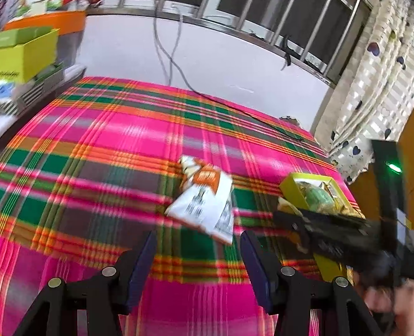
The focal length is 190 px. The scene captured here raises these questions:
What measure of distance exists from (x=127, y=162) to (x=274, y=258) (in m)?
0.221

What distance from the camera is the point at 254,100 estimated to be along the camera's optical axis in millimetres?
725

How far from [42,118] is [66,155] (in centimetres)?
13.7

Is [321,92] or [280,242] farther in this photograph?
[321,92]

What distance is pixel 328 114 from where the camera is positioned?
0.700 m

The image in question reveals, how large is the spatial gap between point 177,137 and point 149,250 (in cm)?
24.8

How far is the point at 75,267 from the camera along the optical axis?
12.8 centimetres

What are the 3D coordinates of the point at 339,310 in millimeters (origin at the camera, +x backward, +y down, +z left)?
(-43, 50, -51)

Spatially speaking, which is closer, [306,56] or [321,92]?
[306,56]

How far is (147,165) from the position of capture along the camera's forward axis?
253mm

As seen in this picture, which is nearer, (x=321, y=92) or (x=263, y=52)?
(x=263, y=52)

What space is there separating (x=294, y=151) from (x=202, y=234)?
0.361 metres

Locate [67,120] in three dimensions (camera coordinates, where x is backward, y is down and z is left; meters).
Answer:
(-0.269, -0.089, 0.241)

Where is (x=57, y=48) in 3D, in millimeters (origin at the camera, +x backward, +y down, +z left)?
(-367, -381, 441)

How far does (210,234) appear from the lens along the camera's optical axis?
0.632 ft

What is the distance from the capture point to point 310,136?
0.616 meters

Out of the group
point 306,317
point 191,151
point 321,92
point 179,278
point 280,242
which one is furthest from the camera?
point 321,92

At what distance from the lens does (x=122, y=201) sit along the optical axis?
0.658 ft

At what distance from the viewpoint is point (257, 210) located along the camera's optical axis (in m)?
0.259

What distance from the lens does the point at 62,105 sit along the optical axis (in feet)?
0.980

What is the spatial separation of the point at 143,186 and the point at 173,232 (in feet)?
0.225

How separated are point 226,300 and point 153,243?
0.110m

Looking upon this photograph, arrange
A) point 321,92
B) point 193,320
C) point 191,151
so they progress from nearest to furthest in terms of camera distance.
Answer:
point 193,320, point 191,151, point 321,92
